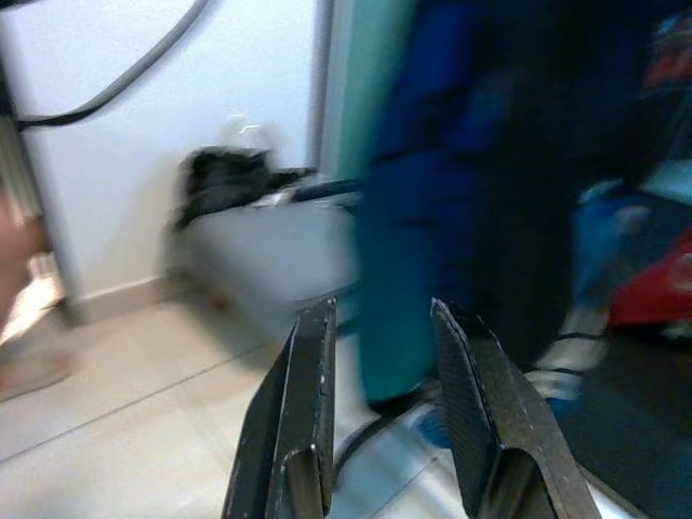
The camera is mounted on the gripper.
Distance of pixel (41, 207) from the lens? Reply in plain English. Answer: The camera is separated from pixel (41, 207) by 102.2 centimeters.
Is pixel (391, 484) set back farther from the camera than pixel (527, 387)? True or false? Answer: True.
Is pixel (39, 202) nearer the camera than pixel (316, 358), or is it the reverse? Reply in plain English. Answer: Between pixel (316, 358) and pixel (39, 202), the nearer to the camera turns out to be pixel (316, 358).
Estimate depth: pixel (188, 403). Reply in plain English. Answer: Pixel (188, 403) lies at roughly 102.7 centimeters from the camera.
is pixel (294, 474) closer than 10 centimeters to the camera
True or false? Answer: True.
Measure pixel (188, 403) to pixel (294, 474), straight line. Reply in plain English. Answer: The direct distance between pixel (188, 403) and pixel (294, 474) works out to 107.7 centimeters.
